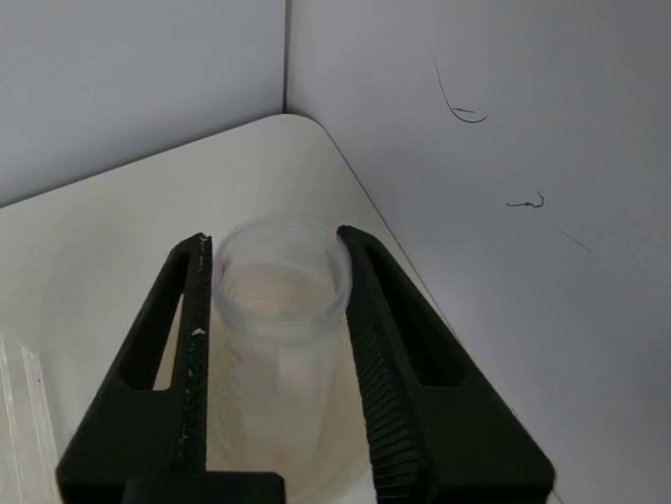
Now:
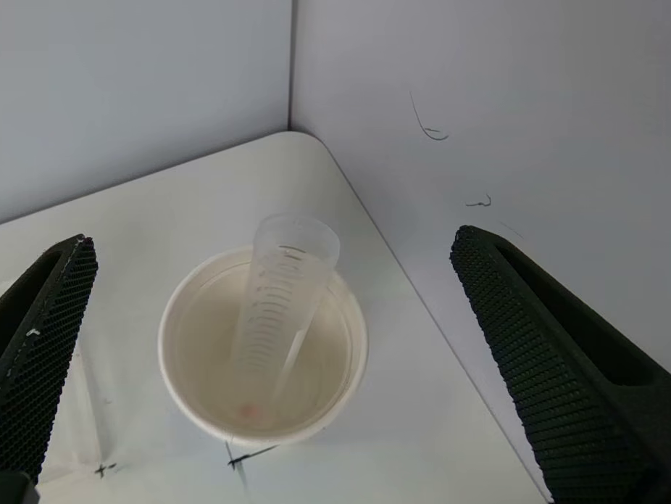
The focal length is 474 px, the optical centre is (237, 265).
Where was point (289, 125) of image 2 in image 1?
[285, 107]
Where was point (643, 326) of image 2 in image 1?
out of view
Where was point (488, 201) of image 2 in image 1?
[538, 202]
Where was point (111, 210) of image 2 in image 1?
[82, 206]
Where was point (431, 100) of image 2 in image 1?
[465, 73]
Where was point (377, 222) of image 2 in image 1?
[387, 220]
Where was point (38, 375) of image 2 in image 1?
on the gripper
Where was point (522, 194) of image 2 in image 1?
[590, 195]
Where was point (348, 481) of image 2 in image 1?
out of view
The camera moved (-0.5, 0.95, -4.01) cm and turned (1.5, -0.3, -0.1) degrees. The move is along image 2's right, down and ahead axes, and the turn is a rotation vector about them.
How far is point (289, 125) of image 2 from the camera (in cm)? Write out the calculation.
Match in image 1: (285, 107)
Lens distortion: small
With the camera's turn undone = (285, 107) rotated by (-1.5, 0.3, 0.1) degrees = (287, 121)
Disparity in y = 121 - 125 = -4 px, too small to triangulate
Depth by eye ≈ 36.8 cm
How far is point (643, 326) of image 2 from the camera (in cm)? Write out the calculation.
Match in image 1: out of view, so can't triangulate
Depth by eye ≈ 13.9 cm
